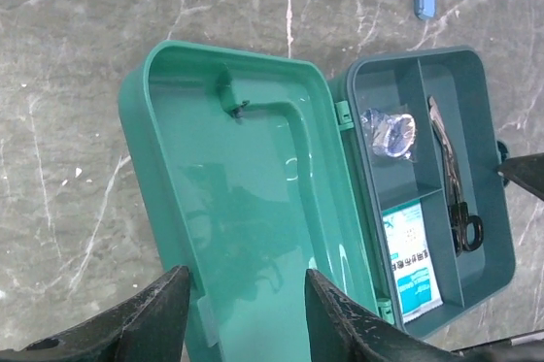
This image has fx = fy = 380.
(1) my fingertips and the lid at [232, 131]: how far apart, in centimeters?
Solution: Around 9.1 cm.
